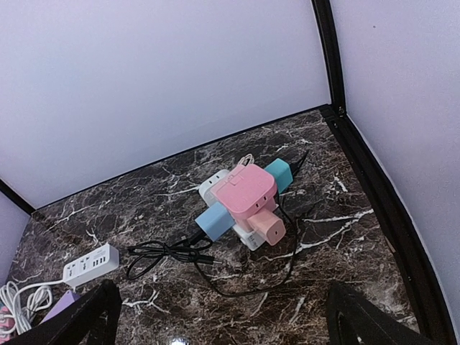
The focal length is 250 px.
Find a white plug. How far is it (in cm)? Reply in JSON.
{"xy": [101, 261], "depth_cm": 43.9}
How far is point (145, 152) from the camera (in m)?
0.65
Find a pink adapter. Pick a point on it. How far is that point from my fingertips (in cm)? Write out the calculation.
Where the fingertips would meet: pixel (224, 298), depth ~ 9.4 cm
Pink adapter: pixel (246, 192), depth ~ 28.8 cm
Ahead = object depth - fingertip depth = 28.8 - 9.4 = 19.4 cm
Right of the fingertips ~ 2.7 cm
Down from the fingertips ~ -2.9 cm
Total distance = sqrt(ahead**2 + right**2 + down**2) = sqrt(19.4**2 + 2.7**2 + (-2.9)**2) = 19.8 cm
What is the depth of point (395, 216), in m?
0.32
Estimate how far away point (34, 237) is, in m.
0.67
